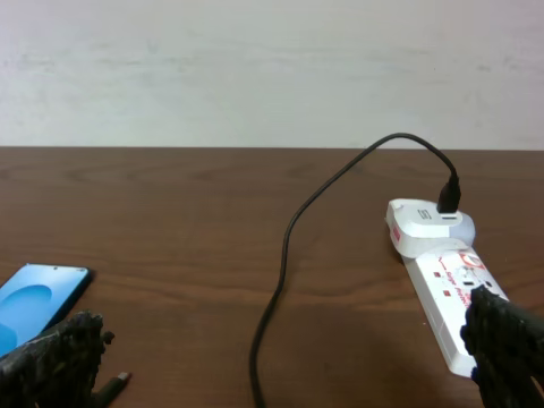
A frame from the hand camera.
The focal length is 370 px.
Prompt: Forward gap along the approach axis between gripper tips and the phone located at 31,302, in centimeters?
Response: The forward offset of the phone located at 31,302 from the gripper's fingertips along the tool axis is 17.8 cm.

Prompt: Which way, and how far, should the hand shift sideways to be centered on the phone located at 31,302, in centimeters?
Response: The left/right displacement of the phone located at 31,302 relative to the tool tip is 20.7 cm to the left.

